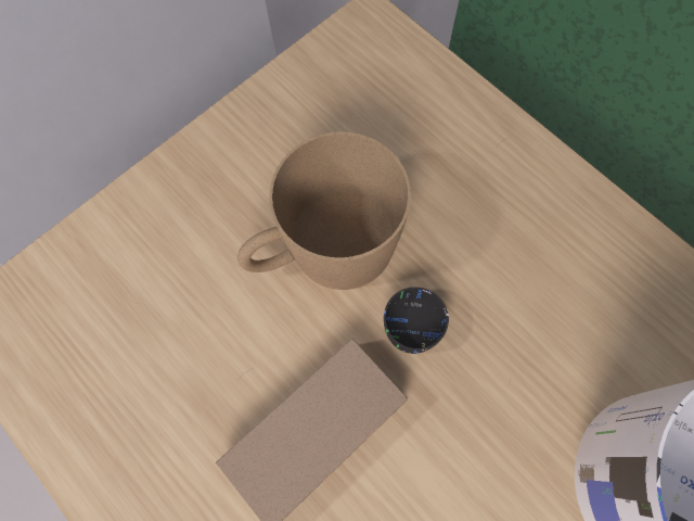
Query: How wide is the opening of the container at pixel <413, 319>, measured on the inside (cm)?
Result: About 4.7 cm.
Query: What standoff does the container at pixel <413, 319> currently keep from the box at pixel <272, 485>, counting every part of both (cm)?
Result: About 2.2 cm.
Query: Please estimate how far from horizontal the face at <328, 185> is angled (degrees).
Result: About 85 deg.
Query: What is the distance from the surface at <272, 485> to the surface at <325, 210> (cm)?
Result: About 22.1 cm.
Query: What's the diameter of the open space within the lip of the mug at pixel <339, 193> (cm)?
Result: About 9.5 cm.
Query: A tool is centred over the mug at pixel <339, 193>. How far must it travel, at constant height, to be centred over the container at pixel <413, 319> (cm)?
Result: About 9.3 cm.
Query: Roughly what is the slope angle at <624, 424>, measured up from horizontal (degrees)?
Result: About 89 deg.
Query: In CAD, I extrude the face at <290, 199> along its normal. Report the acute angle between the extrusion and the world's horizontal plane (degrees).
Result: About 4 deg.
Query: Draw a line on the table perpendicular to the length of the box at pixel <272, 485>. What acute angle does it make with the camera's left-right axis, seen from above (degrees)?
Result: About 51 deg.
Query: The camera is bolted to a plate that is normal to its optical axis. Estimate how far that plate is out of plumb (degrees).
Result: About 71 deg.
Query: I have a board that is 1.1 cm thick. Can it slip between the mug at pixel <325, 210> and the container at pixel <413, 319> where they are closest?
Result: Yes.
